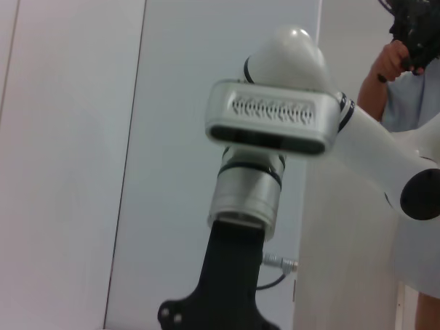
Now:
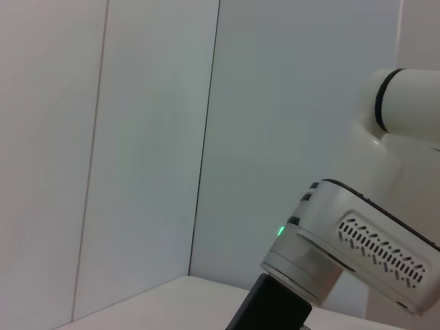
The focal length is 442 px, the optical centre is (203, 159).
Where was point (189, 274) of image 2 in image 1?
[104, 327]
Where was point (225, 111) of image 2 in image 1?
[146, 149]
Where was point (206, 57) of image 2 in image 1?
[127, 92]
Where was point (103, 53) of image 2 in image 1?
[7, 82]
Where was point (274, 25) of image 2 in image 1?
[196, 64]
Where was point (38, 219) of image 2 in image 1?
out of view
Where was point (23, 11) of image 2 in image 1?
out of view
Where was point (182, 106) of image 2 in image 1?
[99, 142]
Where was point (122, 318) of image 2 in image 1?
out of view
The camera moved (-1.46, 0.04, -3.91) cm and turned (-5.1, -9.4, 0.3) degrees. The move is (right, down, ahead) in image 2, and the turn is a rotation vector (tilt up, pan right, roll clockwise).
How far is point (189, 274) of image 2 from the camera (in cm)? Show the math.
In image 1: (104, 327)
Lens distortion: small
With the camera's turn undone = (104, 327) rotated by (5.1, 9.4, -0.3) degrees = (181, 280)
Disparity in x = 181 − 189 = -8 px, too small to triangulate
Estimated depth ≈ 102.2 cm
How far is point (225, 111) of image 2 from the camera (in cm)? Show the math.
In image 1: (146, 149)
Lens distortion: small
With the camera's turn undone = (146, 149) rotated by (5.1, 9.4, -0.3) degrees = (219, 110)
Disparity in x = 219 − 225 = -6 px, too small to triangulate
Estimated depth ≈ 102.8 cm
